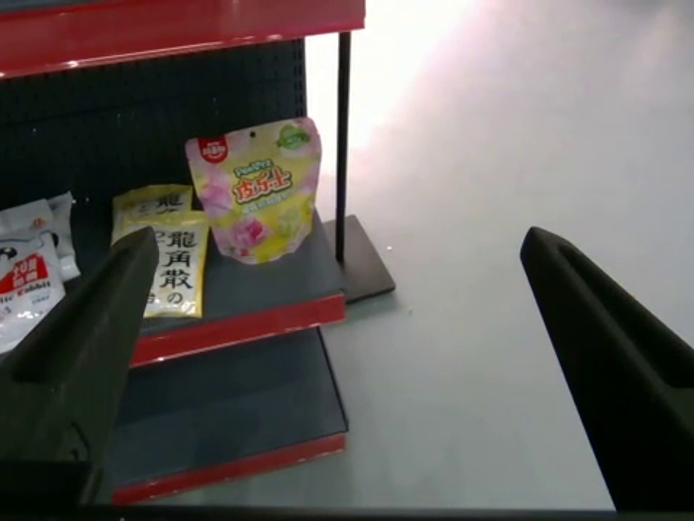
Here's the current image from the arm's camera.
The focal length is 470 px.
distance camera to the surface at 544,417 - 110.9 centimetres
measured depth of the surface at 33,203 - 67.6 centimetres
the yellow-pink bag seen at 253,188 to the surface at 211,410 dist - 55.6 centimetres
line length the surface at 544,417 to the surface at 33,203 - 109.8 centimetres
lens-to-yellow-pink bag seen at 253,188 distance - 62.5 centimetres
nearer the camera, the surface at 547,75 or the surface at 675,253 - The surface at 675,253
